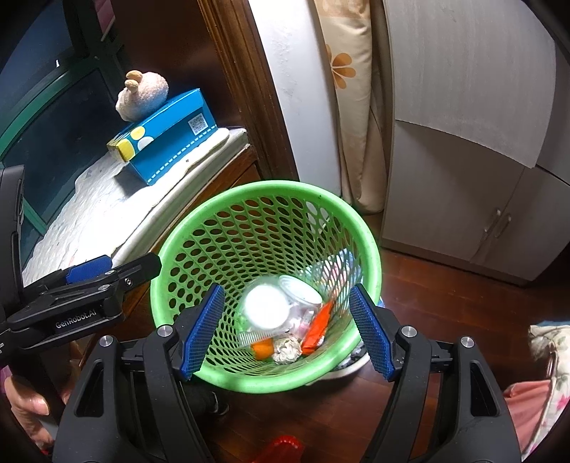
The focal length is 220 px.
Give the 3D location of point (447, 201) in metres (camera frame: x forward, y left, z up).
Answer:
(0.464, -0.425, 0.077)

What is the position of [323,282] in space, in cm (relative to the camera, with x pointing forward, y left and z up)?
(40.2, -7.0, -9.9)

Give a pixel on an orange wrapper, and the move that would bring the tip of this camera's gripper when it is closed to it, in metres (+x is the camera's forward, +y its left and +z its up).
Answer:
(315,328), offset (0.203, -0.046, -0.124)

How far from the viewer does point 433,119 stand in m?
0.33

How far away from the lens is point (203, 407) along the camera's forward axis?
36.9 centimetres

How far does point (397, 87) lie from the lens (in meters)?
0.33

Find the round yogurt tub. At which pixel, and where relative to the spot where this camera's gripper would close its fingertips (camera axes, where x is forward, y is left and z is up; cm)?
(265, 308), offset (26.3, 4.0, -11.1)

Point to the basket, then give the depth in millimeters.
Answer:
(267, 187), 312 millimeters

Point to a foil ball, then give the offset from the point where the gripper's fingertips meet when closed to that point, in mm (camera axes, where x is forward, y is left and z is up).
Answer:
(287,349), offset (206, 0, -167)

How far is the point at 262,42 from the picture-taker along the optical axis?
26.8 centimetres

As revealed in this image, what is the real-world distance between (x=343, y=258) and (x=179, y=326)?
25.4 cm

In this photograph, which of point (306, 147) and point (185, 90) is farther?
point (306, 147)

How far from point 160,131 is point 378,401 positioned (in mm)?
813

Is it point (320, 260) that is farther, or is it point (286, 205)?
point (320, 260)

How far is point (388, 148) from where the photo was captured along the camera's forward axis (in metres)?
0.69

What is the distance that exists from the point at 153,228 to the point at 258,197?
15.9cm

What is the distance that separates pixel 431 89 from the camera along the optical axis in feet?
0.95

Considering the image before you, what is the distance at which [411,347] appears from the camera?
0.204 ft

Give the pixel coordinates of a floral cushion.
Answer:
(560,377)

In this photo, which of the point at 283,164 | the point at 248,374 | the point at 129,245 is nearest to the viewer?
the point at 248,374

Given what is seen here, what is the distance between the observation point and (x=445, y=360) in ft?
0.19

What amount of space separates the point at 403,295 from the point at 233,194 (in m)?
0.63
